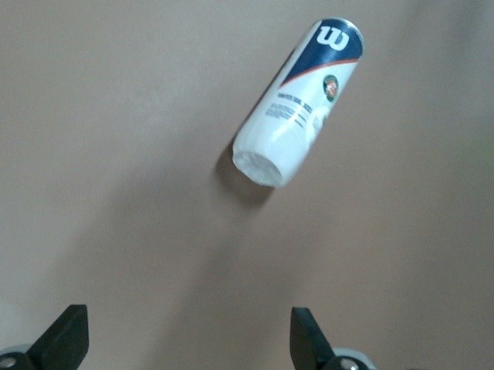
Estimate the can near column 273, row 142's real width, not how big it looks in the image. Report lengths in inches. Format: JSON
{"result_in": 2.8}

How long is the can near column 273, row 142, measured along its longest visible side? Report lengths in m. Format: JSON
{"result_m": 0.223}

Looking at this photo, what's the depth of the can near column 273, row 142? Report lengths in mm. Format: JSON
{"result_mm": 346}

